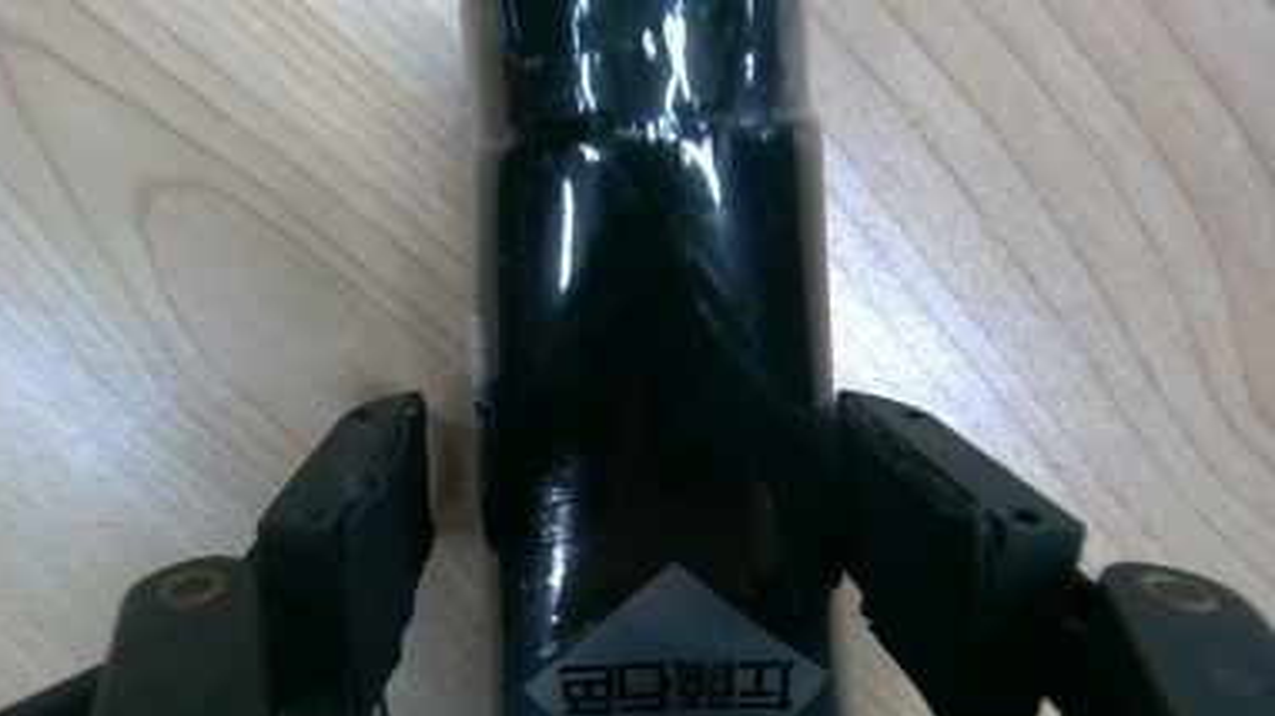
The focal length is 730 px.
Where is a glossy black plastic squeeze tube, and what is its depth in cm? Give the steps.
Position in the image: (657, 349)
Edges: (481, 407), (832, 392)
Apparent size = sqrt((832 - 481)^2 + (407 - 392)^2) = 351 px
Physical size ≈ 3.7 cm
Depth = focal length * physical size / apparent size = 730 * 3.7 / 351 = 7.7 cm
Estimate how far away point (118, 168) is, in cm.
10.4
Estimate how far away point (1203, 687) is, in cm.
5.3
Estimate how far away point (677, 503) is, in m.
0.073
